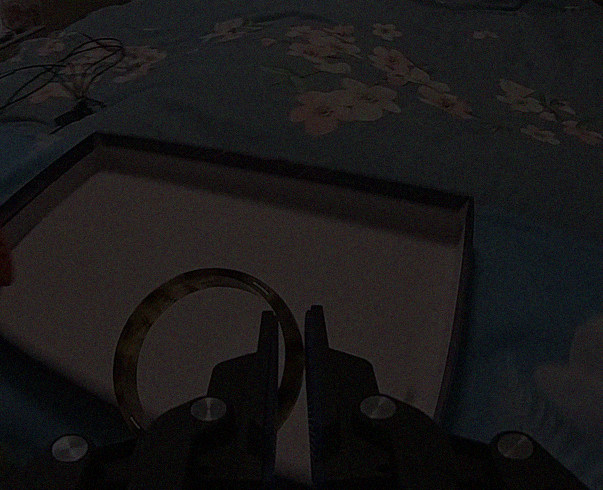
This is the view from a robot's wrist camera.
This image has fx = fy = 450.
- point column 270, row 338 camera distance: 4.2 inches.
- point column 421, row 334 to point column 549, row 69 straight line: 32.5 inches.
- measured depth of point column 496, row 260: 10.0 inches.
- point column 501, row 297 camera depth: 9.2 inches.
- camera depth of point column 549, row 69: 30.5 inches.
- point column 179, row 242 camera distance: 10.9 inches.
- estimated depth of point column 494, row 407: 7.4 inches.
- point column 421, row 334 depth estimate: 8.7 inches.
